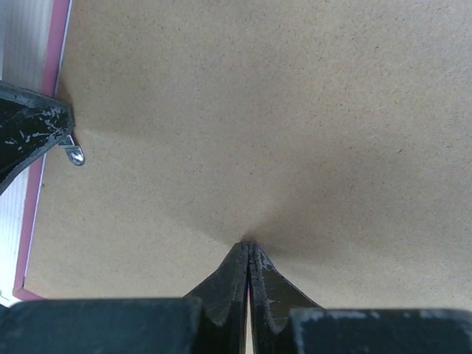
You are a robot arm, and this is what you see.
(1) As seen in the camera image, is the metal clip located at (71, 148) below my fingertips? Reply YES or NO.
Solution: NO.
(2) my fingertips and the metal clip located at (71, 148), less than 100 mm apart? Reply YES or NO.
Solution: YES.
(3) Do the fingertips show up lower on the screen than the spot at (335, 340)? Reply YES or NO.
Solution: NO.
